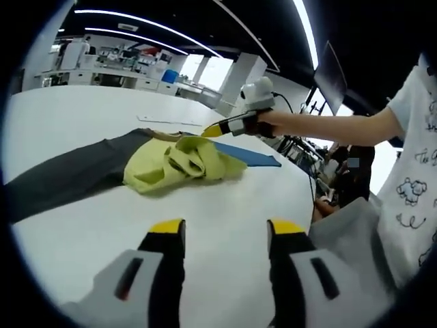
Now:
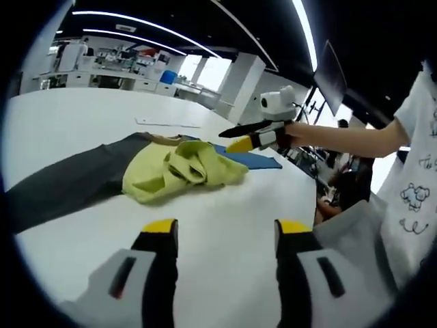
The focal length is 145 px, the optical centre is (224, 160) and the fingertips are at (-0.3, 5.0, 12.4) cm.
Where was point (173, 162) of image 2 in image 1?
[173, 155]
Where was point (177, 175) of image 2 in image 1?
[176, 168]
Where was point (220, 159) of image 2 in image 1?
[219, 155]
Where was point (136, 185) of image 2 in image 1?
[137, 177]
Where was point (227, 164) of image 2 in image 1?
[225, 160]
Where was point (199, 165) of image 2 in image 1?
[199, 160]
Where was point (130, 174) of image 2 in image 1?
[131, 166]
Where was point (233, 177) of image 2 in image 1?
[231, 172]
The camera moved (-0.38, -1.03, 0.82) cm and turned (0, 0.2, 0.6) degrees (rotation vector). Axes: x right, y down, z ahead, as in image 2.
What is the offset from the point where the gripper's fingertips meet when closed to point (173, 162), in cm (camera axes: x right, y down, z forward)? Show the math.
In image 1: (173, 155)
Lens distortion: small
Corrected for the turn = (173, 155) rotated by (0, -0.2, -0.6) degrees = (172, 156)
Shift in y = 156 − 162 = -6 px, too small to triangulate
Depth ≈ 24.8 cm
Right of the camera ≈ -9.3 cm
Down from the camera ≈ 0.3 cm
From the fingertips = (right, down, depth) − fingertips = (-9.3, 0.3, 24.8) − (-0.3, 5.0, 12.4) = (-9.0, -4.7, 12.4) cm
Between the fingers? no
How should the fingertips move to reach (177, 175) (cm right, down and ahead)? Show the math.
In image 1: (176, 168)
Lens distortion: small
Corrected for the turn = (176, 168) rotated by (0, -0.2, -0.6) degrees = (176, 169)
Shift in y = 169 − 175 = -6 px, too small to triangulate
Depth ≈ 23.5 cm
Right of the camera ≈ -8.1 cm
Down from the camera ≈ 2.6 cm
From the fingertips = (right, down, depth) − fingertips = (-8.1, 2.6, 23.5) − (-0.3, 5.0, 12.4) = (-7.8, -2.4, 11.1) cm
Between the fingers? no
